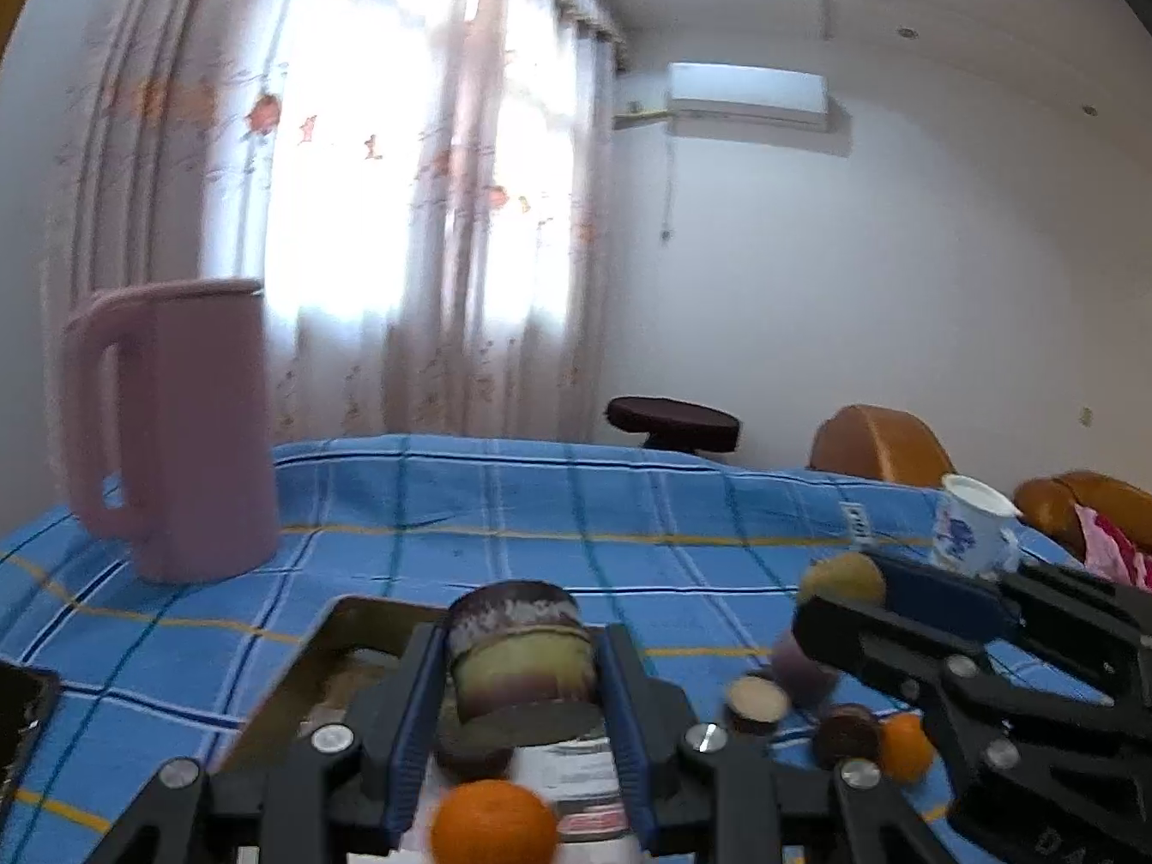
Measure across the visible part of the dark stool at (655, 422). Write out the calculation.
Real span ≈ 57.3 cm
Edges: (606, 417), (739, 432)
Apparent span = √((739 - 606)² + (432 - 417)²) = 134 px
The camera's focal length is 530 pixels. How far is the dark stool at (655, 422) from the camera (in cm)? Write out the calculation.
Depth = focal length · real span / apparent span = 530 · 57.3 / 134 = 226.6 cm
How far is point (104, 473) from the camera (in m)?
0.254
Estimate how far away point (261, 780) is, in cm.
6.9
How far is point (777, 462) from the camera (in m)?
2.406
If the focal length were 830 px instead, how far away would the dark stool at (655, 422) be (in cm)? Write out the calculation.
Depth = focal length · real span / apparent span = 830 · 57.3 / 134 = 354.9 cm
